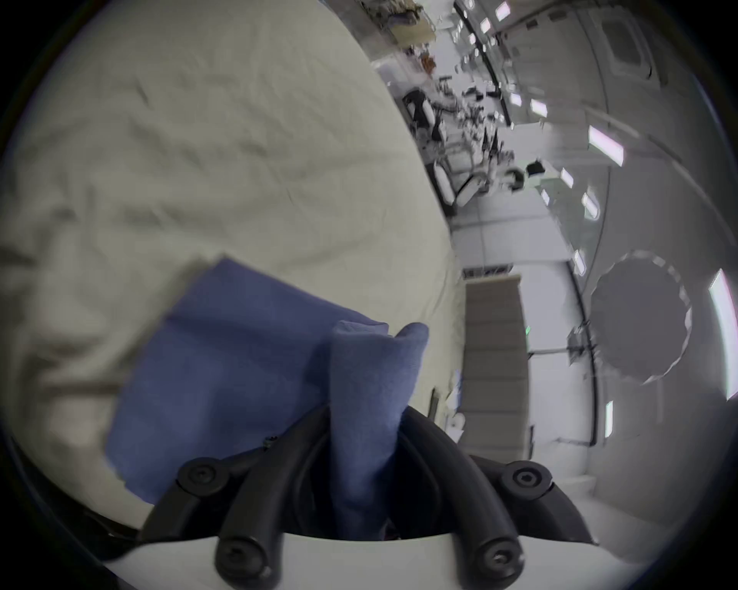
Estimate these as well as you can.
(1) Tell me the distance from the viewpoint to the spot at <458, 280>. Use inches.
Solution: approx. 44.3 in
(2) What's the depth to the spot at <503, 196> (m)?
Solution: approx. 3.314 m
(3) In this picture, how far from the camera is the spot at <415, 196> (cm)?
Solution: approx. 64.1 cm
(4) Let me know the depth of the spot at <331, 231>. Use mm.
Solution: approx. 285 mm
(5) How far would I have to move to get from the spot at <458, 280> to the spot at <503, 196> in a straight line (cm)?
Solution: approx. 347.2 cm
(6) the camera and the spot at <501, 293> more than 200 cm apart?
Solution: nope
